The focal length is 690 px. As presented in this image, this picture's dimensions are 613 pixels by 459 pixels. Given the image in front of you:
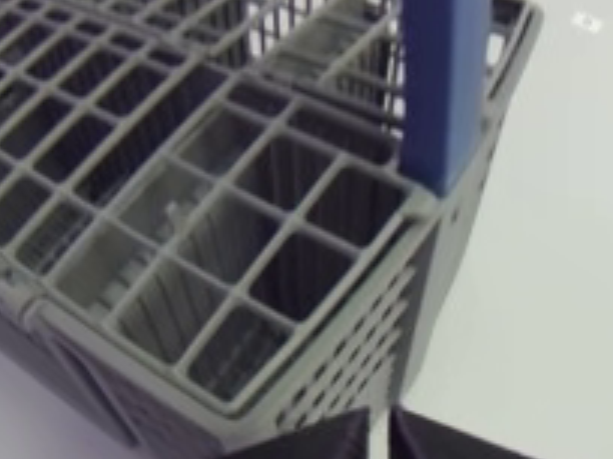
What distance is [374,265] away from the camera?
0.421 ft

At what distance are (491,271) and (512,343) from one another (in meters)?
0.03

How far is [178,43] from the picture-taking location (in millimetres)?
167

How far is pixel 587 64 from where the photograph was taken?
1.158 feet

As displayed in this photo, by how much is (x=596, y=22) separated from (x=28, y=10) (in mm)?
327

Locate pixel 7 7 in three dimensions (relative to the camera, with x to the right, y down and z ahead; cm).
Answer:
(-9.3, -6.8, 18.9)

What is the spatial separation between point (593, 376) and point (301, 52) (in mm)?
166

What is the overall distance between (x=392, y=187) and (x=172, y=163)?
4.7 centimetres

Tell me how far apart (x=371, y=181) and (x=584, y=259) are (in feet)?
0.55

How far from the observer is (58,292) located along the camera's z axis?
0.13 m

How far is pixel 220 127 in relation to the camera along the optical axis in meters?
0.15

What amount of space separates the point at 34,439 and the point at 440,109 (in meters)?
0.19

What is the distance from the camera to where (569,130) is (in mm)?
320

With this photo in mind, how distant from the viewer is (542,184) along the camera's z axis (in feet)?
0.98

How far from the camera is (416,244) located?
0.14m

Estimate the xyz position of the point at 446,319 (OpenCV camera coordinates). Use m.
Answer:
(0.053, 0.035, 0.257)

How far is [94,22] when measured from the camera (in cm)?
18.0

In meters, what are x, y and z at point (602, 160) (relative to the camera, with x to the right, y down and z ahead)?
(0.142, -0.034, 0.308)
